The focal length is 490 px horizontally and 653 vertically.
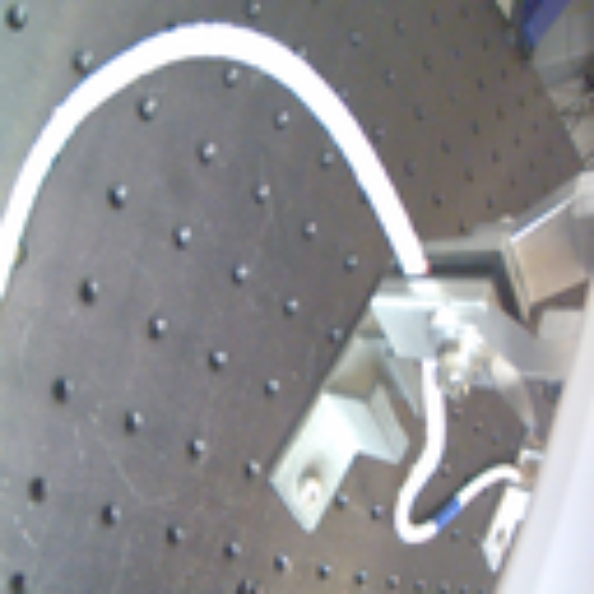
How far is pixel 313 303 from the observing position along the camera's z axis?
0.20 metres

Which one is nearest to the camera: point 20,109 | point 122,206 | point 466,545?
point 20,109

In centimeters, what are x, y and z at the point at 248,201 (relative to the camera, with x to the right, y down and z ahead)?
(-1.7, -2.8, 18.2)

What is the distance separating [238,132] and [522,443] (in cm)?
24.6

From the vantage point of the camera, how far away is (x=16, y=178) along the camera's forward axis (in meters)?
0.13

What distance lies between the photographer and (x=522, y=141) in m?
0.31

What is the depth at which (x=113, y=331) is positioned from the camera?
15.1cm

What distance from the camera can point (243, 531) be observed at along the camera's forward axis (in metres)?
0.18

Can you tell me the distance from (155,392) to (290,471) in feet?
0.20

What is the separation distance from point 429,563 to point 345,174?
6.33 inches

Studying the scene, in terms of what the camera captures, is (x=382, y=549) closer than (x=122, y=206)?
No

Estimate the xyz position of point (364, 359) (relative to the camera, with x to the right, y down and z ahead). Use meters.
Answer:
(0.029, 0.018, 0.200)

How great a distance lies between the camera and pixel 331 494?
7.93 inches

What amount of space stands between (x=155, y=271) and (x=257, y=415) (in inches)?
2.23

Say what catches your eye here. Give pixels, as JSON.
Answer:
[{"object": "cable", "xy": [127, 67]}]

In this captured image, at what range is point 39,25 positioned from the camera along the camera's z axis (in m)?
0.14

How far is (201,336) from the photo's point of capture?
170 millimetres

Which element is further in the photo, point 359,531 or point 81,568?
point 359,531
